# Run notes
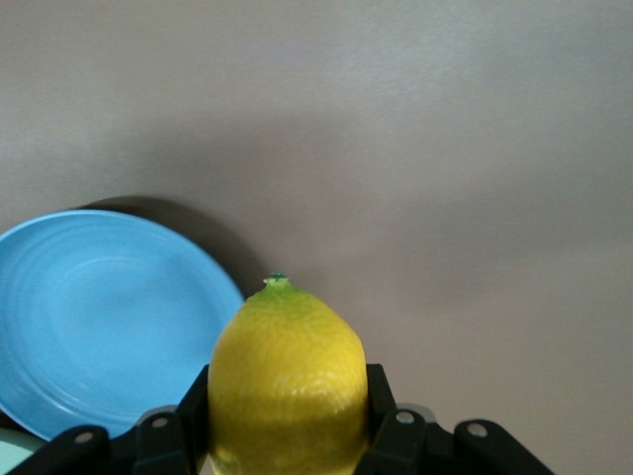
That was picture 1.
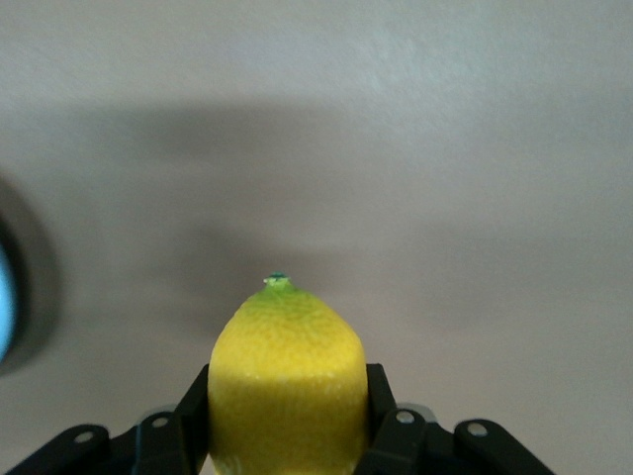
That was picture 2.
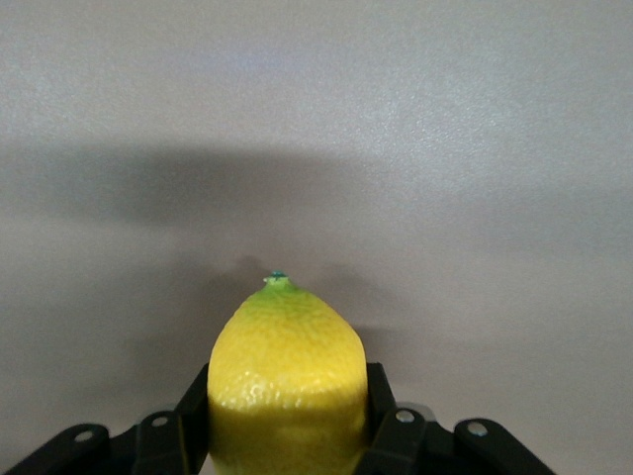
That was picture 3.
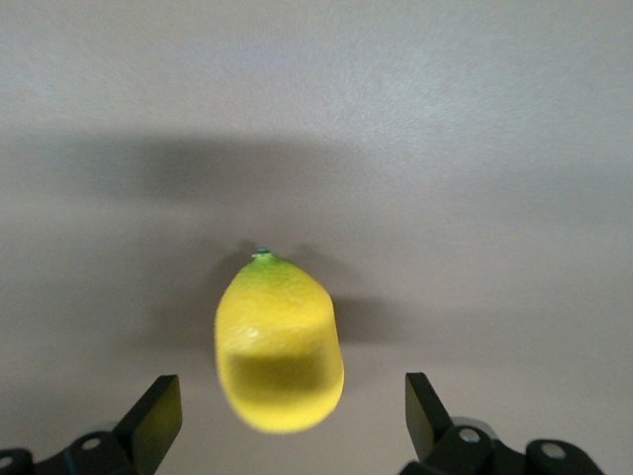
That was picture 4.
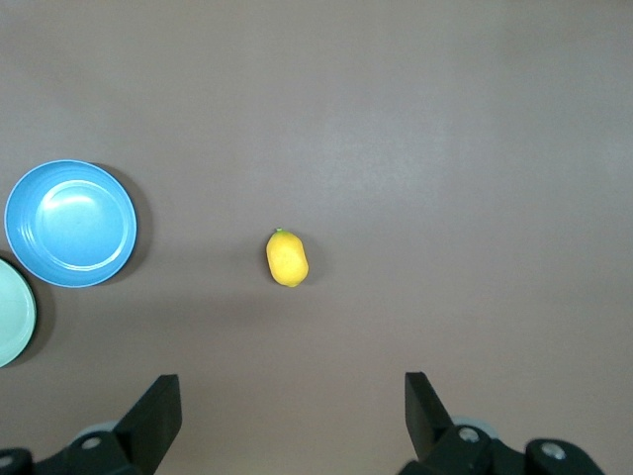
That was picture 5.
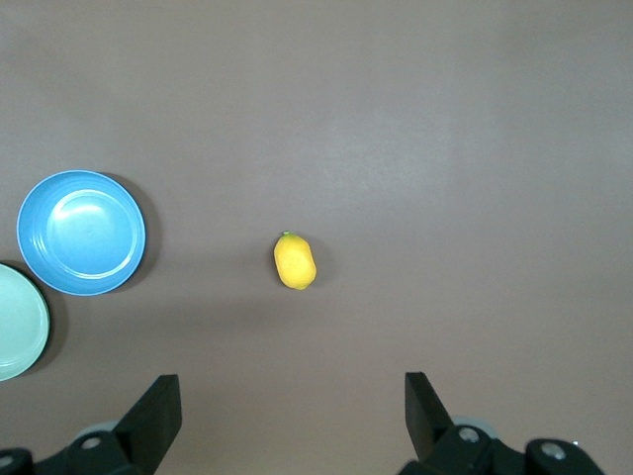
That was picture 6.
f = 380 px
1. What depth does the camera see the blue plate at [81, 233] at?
61.1 cm
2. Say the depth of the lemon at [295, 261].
56.7 cm
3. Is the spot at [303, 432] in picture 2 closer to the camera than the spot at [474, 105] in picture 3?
Yes
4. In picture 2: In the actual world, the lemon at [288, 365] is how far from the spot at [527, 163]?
21.2 cm
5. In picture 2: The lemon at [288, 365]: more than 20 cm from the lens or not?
No
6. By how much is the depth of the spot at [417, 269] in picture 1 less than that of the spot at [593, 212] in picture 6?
35.4 cm
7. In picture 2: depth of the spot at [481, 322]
28.5 cm
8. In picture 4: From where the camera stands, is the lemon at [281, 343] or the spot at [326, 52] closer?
The lemon at [281, 343]
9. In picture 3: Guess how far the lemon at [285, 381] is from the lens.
11.8 cm
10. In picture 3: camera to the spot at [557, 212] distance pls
16.6 cm
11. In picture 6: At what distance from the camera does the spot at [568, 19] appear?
59.9 cm
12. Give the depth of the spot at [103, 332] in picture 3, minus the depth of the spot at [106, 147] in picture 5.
-42.4 cm
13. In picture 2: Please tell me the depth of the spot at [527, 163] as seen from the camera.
24.6 cm
